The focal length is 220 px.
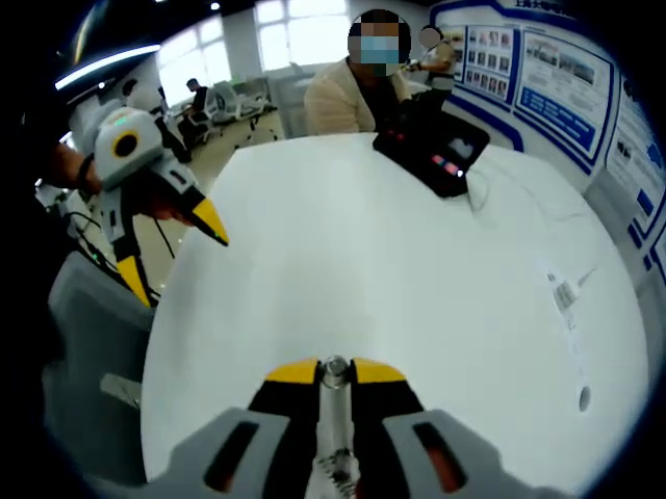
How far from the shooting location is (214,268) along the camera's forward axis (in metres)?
0.26

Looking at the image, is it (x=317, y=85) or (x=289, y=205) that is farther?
(x=317, y=85)

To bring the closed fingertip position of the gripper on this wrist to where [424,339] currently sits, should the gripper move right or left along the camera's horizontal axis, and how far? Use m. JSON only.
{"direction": "right", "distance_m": 0.083}

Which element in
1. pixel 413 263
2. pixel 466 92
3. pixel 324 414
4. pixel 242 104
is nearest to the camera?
pixel 324 414

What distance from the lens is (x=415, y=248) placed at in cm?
26.5

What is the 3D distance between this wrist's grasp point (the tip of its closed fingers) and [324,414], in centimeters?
8.5

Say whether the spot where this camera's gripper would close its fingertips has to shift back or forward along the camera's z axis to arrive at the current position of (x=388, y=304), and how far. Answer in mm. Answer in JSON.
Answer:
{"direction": "forward", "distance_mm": 97}

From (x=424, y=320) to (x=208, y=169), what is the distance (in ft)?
8.78

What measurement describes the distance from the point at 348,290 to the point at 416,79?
2145 mm

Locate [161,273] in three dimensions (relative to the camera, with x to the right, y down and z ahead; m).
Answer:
(-1.309, 0.123, 1.251)

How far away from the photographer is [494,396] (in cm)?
14.4

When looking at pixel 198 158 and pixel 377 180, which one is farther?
pixel 198 158

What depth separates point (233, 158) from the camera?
47.2 centimetres

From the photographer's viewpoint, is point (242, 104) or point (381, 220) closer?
point (381, 220)

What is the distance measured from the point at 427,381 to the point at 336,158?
1.360ft

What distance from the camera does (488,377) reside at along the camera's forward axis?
0.16m

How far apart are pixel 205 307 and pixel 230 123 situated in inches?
170.69

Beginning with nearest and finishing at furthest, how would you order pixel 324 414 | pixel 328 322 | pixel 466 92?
1. pixel 324 414
2. pixel 328 322
3. pixel 466 92

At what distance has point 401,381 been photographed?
77mm

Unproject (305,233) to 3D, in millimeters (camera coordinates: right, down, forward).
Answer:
(-42, -32, 290)

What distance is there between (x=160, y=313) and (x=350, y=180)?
0.37 meters

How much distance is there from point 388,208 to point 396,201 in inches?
0.96

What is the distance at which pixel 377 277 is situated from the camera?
0.797 feet

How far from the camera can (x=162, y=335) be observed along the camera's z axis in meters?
0.20

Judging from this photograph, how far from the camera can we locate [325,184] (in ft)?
1.18

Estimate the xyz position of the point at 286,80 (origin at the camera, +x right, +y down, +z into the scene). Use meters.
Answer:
(-0.206, -0.731, 0.665)

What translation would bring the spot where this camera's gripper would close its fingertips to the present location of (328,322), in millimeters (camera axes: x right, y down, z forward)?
(-12, 4, 88)
